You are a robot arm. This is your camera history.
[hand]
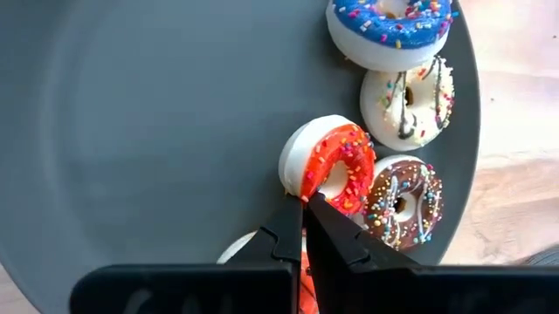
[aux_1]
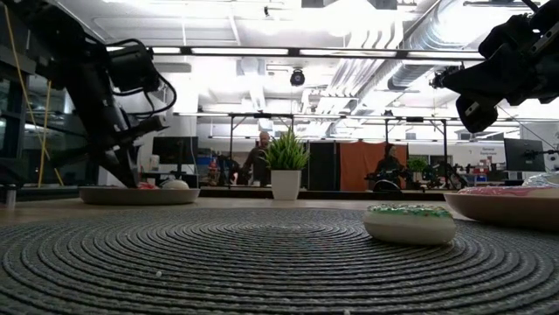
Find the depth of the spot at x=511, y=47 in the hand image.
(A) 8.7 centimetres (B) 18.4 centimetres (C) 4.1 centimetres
B

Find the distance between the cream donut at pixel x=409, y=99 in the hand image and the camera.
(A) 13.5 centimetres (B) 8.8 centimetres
A

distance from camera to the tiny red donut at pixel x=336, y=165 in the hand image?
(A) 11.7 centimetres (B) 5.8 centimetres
A

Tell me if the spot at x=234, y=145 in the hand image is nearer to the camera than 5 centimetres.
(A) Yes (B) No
B

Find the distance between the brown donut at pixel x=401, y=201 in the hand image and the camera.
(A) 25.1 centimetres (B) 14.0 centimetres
B

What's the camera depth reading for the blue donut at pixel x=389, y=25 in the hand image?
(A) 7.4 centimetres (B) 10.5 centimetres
B

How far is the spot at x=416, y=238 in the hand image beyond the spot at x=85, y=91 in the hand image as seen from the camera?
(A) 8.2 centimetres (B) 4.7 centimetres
B

